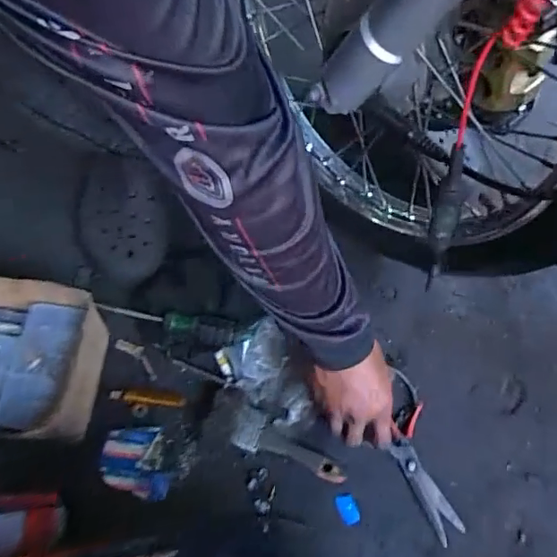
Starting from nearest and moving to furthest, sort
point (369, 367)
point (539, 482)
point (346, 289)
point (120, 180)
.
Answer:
1. point (346, 289)
2. point (369, 367)
3. point (539, 482)
4. point (120, 180)

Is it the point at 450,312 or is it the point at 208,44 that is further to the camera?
the point at 450,312

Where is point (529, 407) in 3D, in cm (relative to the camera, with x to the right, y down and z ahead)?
(30.1, 15.5, 61.8)

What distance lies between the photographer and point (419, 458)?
0.587 m

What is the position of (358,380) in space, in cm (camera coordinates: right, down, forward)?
(8.0, 10.1, 51.4)

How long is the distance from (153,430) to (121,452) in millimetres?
40

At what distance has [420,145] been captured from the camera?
472mm

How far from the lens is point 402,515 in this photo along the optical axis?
22.00 inches

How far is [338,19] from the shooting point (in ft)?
1.605

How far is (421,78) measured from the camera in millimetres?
461

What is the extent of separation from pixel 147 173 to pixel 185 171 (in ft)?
1.250

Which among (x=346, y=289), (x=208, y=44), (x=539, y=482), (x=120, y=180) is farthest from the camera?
(x=120, y=180)

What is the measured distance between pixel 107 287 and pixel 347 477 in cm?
35.6

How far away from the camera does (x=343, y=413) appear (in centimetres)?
52.2

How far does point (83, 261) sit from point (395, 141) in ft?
1.423

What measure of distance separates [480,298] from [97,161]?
526mm

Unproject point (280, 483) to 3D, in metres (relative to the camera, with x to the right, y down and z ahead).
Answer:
(0.002, 0.223, 0.561)

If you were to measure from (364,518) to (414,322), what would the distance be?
0.239m

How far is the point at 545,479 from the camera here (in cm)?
58.2

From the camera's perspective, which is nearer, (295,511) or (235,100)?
(235,100)

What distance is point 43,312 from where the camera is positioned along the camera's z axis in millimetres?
546

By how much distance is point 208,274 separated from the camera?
64.0 centimetres
